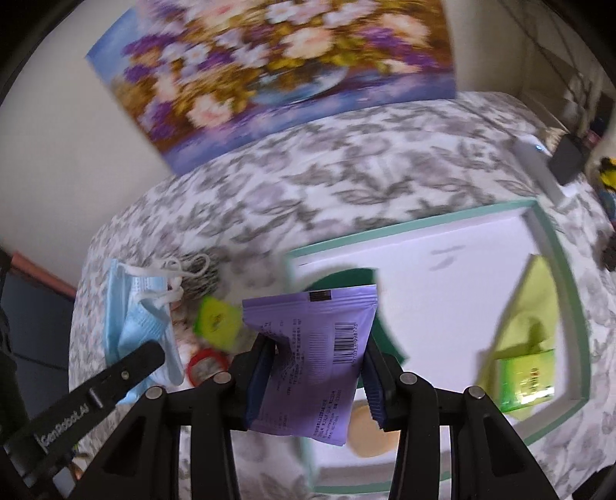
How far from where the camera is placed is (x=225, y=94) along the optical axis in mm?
290

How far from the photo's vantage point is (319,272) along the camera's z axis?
23.6cm

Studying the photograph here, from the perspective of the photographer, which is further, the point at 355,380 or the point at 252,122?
the point at 252,122

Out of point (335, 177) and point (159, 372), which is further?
point (335, 177)

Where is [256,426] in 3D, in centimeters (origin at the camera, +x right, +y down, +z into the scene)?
(-2.9, 8.3, 10.5)

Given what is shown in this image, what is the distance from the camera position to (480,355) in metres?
0.160

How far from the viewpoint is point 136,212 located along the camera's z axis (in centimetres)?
44.2

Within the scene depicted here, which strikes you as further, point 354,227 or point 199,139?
point 199,139

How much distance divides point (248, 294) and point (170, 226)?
23.3 cm

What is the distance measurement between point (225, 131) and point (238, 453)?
48.1cm

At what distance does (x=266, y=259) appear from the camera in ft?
0.871

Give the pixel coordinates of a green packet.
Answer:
(528,373)

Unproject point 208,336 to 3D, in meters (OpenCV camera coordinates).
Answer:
(-0.109, 0.069, 0.226)

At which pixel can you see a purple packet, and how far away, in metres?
(312, 354), 0.099 metres

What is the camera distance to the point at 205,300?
0.245 meters

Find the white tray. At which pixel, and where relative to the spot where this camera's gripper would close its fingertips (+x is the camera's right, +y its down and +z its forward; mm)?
[443, 269], offset (123, -38, 70)

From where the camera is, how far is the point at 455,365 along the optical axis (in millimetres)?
165

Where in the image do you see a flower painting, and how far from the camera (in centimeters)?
[277, 73], 27.1 centimeters

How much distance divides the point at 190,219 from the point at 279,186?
16.8cm

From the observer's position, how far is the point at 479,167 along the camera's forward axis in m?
0.226

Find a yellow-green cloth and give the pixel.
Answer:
[528,308]

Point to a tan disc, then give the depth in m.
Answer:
(370, 435), 0.156 m

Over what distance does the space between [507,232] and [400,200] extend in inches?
5.10
